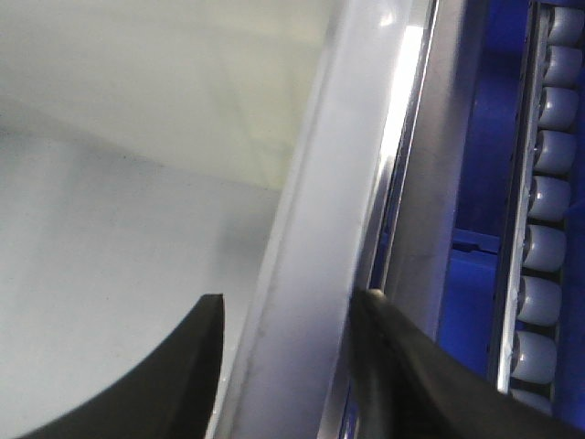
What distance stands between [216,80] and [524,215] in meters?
0.235

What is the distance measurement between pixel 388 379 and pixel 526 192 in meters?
0.291

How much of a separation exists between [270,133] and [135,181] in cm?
12.9

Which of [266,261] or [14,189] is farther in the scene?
[14,189]

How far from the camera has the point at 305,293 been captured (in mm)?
88

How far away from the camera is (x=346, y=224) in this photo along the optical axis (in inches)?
4.56

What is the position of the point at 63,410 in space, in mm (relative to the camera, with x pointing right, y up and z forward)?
(-145, -131, 289)

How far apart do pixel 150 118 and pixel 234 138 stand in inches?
2.12

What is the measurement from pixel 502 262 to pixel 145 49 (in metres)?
0.272

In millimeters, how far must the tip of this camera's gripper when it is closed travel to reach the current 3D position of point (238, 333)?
184

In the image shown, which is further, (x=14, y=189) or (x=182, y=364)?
(x=14, y=189)

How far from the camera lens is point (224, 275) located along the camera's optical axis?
1.018 ft

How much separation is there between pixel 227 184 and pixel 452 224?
0.157 metres

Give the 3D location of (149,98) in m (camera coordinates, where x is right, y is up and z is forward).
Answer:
(-0.083, 0.061, 0.263)

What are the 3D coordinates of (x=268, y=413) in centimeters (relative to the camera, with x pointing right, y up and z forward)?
(-0.4, -3.5, 7.7)

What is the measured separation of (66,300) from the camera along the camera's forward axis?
0.312 meters

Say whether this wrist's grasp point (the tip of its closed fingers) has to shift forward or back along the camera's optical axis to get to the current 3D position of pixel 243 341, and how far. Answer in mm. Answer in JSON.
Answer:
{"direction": "back", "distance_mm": 33}

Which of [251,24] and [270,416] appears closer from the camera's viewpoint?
[270,416]

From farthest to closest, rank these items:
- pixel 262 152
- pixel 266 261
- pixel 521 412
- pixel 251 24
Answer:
1. pixel 262 152
2. pixel 251 24
3. pixel 266 261
4. pixel 521 412

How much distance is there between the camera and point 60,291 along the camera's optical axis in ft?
1.033

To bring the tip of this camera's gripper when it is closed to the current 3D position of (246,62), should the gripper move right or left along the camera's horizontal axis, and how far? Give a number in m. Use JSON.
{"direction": "left", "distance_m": 0.022}

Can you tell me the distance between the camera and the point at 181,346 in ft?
0.301

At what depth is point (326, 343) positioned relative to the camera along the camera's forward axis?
86 mm

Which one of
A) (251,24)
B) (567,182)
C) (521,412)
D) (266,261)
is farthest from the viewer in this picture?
(567,182)

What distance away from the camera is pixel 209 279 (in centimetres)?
31.0

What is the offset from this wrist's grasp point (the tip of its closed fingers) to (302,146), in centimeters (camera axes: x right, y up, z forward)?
(0.3, 4.6, 0.5)

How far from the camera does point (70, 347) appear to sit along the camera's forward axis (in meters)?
0.300
